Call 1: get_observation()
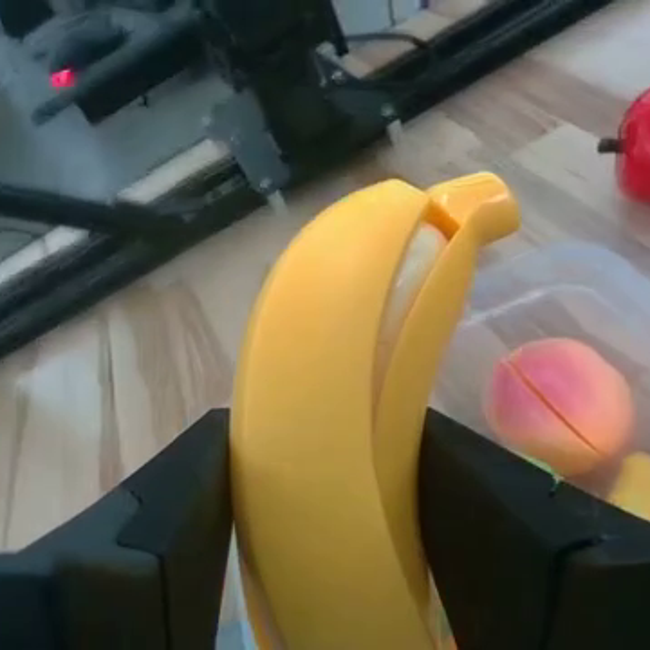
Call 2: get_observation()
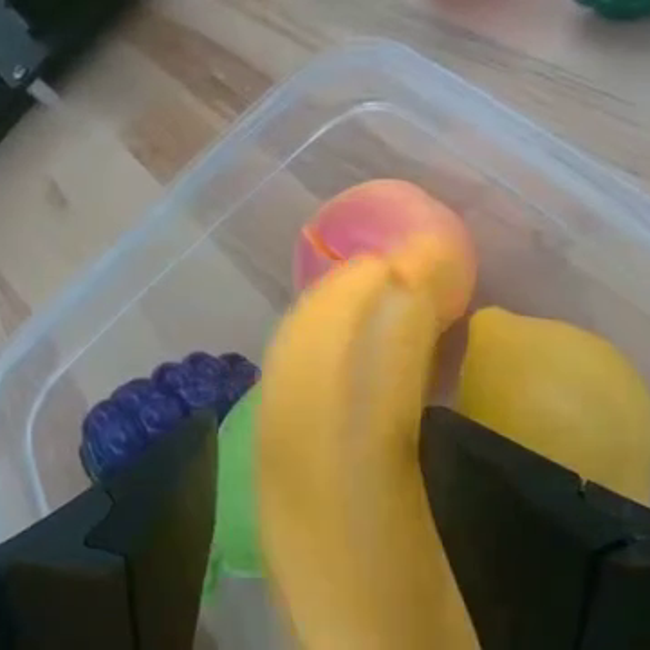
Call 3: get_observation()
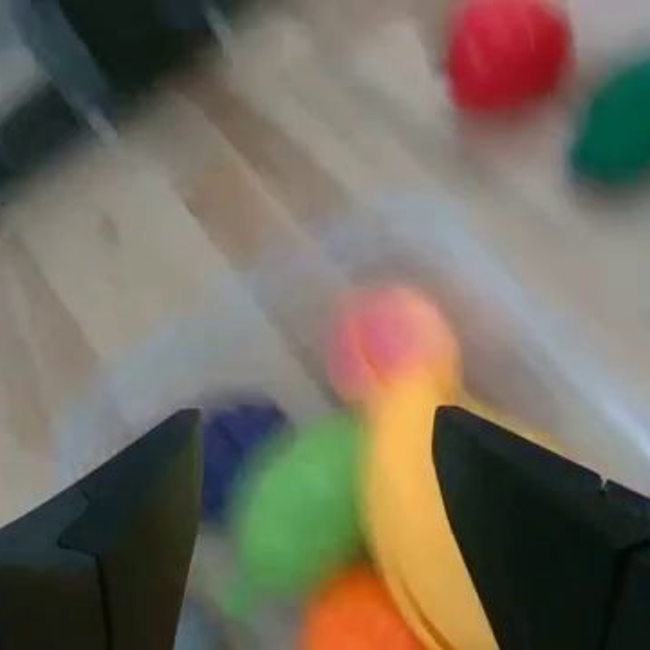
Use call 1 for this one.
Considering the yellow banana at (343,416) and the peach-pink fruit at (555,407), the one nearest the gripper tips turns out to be the yellow banana.
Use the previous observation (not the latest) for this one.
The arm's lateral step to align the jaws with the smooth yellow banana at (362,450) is 0.8 centimeters right.
